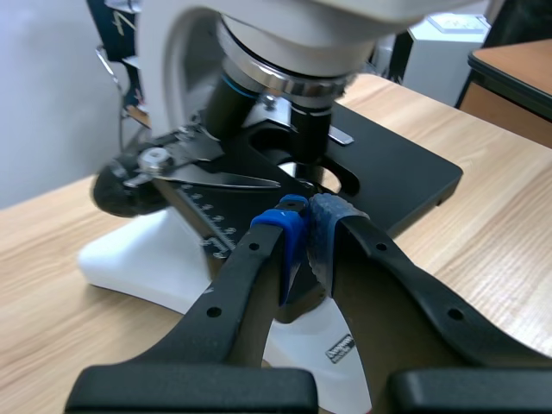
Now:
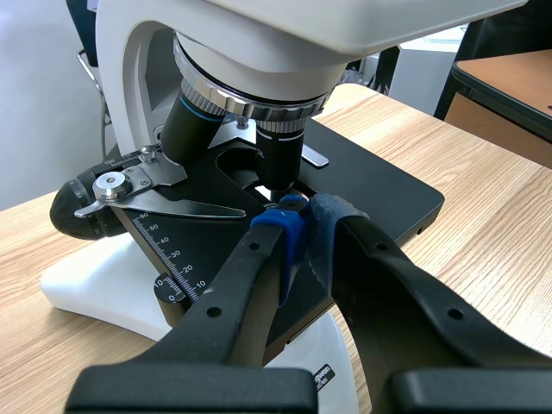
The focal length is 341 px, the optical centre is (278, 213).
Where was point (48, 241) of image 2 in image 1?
[80, 225]
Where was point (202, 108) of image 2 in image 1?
[243, 85]
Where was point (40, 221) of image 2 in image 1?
[71, 206]
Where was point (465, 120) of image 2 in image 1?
[481, 109]
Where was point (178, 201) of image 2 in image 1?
[217, 173]
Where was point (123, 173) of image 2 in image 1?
[165, 149]
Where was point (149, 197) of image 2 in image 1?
[190, 170]
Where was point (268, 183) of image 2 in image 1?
[298, 156]
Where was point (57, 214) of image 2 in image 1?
[97, 192]
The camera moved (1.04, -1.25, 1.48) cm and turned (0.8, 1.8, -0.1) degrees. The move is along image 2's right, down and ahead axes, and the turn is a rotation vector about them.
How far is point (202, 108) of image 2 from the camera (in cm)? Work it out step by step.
Same point in image 1: (243, 85)
Lens distortion: small
Corrected for the turn = (243, 85) rotated by (-0.8, -1.8, 0.1) degrees = (233, 90)
Parallax in x = 233 − 202 = 31 px
Pixels from centre = 233 − 278 = -45 px
Depth = (focal length × move right − pixels from centre × move ahead) / parallax = (341 × 1.04 − (-45) × 1.48) / 31 = (354.64 − (-66.6)) / 31 = 421.24 / 31 = 13.6 cm
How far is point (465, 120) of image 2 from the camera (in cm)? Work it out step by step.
Same point in image 1: (481, 109)
Lens distortion: small
Corrected for the turn = (481, 109) rotated by (-0.8, -1.8, 0.1) degrees = (466, 116)
Parallax in y = 116 − 120 = -4 px, too small to triangulate
Estimated depth ≈ 92.9 cm
